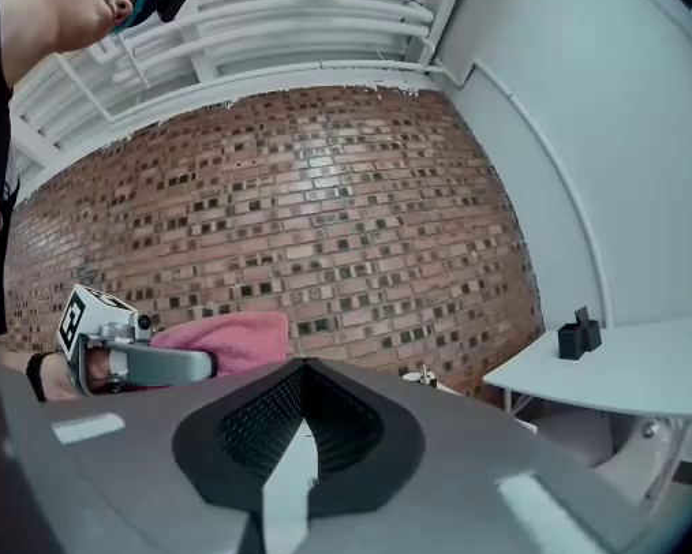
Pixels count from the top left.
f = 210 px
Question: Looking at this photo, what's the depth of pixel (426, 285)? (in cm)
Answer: 89.2

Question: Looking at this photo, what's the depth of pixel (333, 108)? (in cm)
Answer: 97.0

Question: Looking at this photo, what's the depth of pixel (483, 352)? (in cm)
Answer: 90.4

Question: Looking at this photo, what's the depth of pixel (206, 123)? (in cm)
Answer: 81.7

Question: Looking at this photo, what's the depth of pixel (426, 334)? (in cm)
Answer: 86.0

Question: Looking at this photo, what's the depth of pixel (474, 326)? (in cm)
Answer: 91.1

